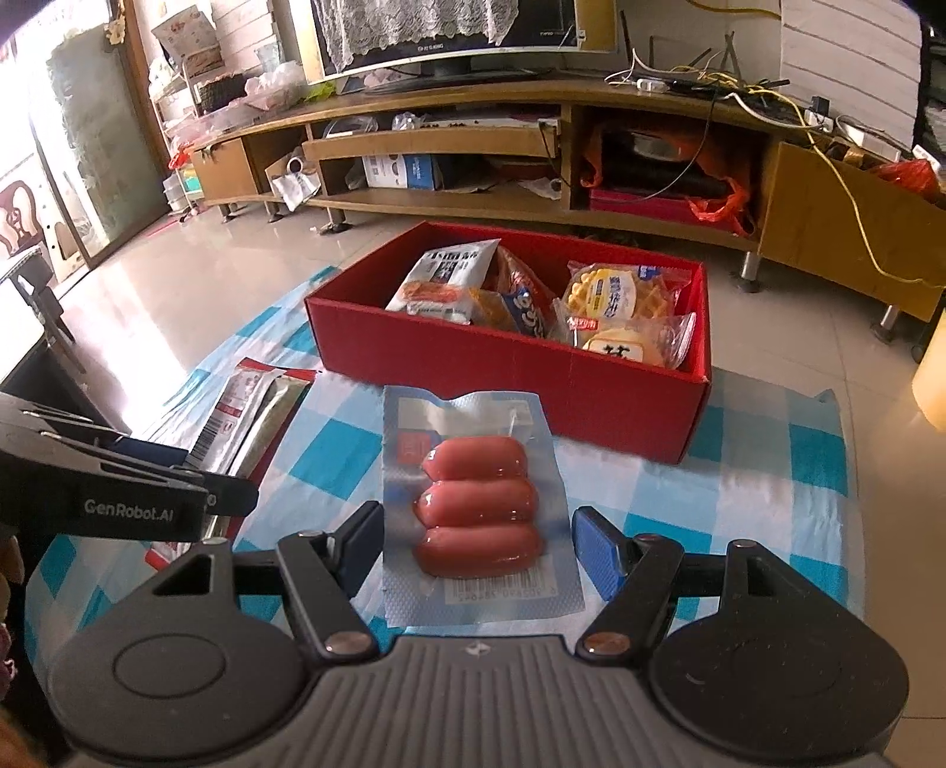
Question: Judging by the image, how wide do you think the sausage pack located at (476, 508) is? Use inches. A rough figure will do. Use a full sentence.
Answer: The breadth of the sausage pack located at (476, 508) is about 2 in.

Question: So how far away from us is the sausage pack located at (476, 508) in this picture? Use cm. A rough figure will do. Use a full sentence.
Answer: The distance from the camera to the sausage pack located at (476, 508) is 13 cm.

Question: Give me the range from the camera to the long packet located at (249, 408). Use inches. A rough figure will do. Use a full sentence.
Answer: Along the camera's viewing axis, the long packet located at (249, 408) is 8 in out.

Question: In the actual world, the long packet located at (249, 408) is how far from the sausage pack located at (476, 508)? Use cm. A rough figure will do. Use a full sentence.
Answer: A string stretched from the long packet located at (249, 408) to the sausage pack located at (476, 508) would measure 14 cm.

